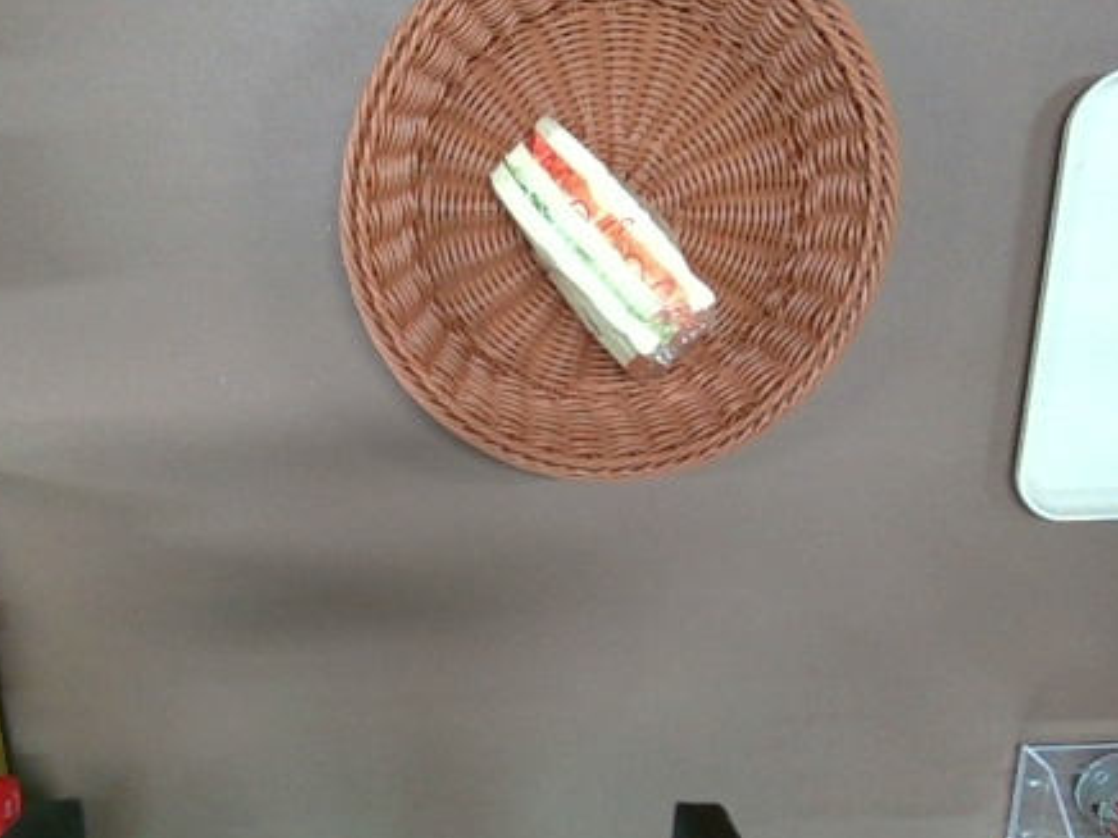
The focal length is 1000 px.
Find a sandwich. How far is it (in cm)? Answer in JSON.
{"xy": [601, 244], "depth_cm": 49.5}
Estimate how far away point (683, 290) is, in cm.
47.3
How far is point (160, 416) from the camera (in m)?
0.609
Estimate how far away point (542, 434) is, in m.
0.576
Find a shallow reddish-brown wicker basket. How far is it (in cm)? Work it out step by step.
Location: (788, 285)
Edge pixels: (375, 68), (863, 313)
Apparent size = √((863 - 375)² + (313 - 68)²) = 546 px
Physical size ≈ 28.9 cm
Depth = focal length × physical size / apparent size = 1000 × 28.9 / 546 = 52.9 cm
